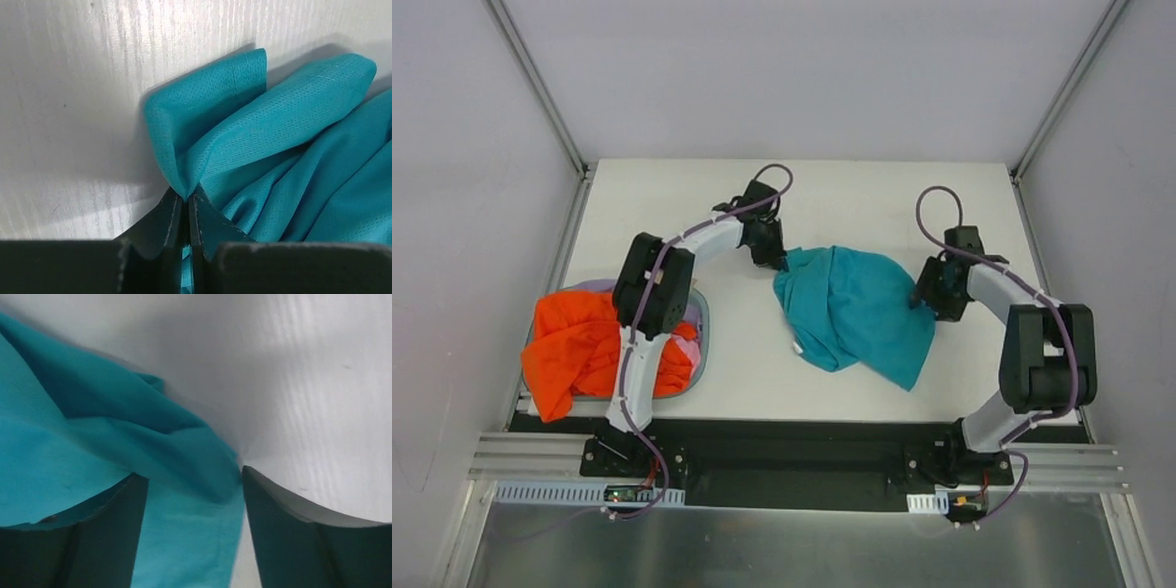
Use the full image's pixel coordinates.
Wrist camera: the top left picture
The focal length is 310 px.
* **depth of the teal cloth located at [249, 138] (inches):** 5.1
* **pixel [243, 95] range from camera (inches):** 5.1
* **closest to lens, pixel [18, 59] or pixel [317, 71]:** pixel [18, 59]
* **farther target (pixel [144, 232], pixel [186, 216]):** pixel [186, 216]
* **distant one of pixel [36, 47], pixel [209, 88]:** pixel [209, 88]
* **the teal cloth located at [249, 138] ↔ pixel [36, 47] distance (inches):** 3.4
